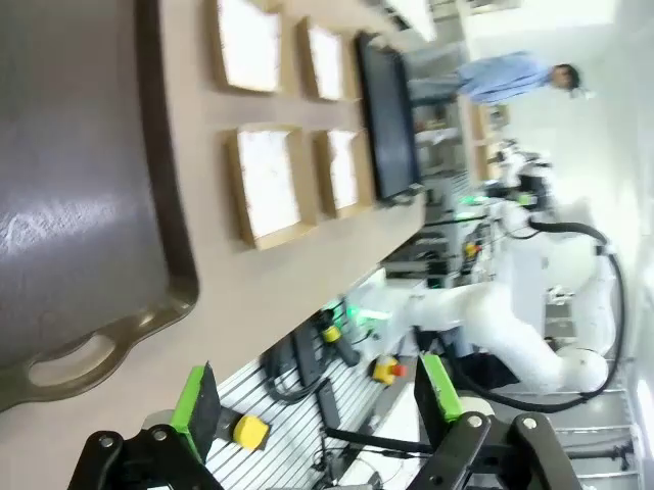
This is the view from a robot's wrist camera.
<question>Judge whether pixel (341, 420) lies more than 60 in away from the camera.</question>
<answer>nope</answer>
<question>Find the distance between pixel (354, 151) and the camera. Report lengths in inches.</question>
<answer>26.6 in</answer>
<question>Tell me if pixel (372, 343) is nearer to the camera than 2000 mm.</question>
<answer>yep</answer>
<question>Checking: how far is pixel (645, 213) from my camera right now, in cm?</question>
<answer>290.4 cm</answer>
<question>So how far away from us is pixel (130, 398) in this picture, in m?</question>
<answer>0.291 m</answer>
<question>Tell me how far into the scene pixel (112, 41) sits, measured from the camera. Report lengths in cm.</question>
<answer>26.7 cm</answer>
